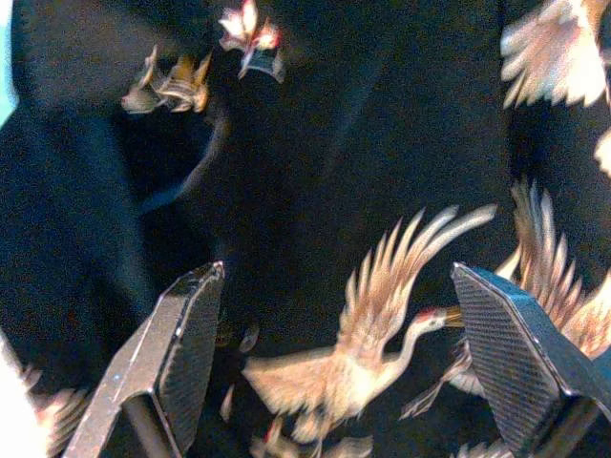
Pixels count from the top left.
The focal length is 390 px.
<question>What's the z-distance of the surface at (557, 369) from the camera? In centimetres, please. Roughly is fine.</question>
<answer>Close to 7 cm.</answer>
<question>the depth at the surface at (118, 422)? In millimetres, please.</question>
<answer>66 mm or so.</answer>
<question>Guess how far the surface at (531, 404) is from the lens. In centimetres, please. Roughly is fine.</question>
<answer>Looks like 8 cm.</answer>
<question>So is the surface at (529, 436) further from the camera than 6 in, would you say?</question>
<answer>No</answer>
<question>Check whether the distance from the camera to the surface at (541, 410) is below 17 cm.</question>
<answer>Yes</answer>
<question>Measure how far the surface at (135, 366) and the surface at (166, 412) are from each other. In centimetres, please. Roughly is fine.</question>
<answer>Looks like 1 cm.</answer>
